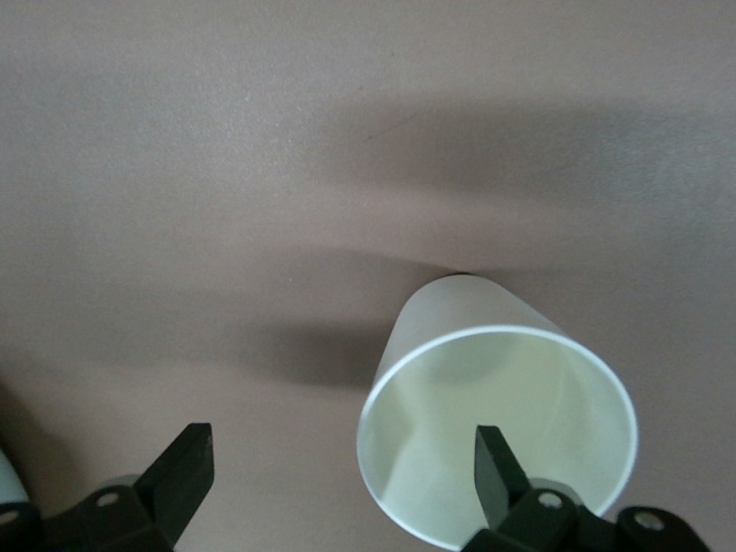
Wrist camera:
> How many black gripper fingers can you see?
Two
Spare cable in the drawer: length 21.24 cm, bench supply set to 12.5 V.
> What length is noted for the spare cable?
21.24 cm
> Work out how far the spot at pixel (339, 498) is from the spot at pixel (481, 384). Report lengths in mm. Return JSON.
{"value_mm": 99}
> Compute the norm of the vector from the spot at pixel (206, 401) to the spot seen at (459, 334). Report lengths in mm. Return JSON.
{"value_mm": 159}
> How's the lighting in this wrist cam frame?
It's fairly dim, with soft shadows across the surface.
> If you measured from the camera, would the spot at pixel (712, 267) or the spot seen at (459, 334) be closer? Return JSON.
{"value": "spot seen at (459, 334)"}
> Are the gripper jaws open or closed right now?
Open
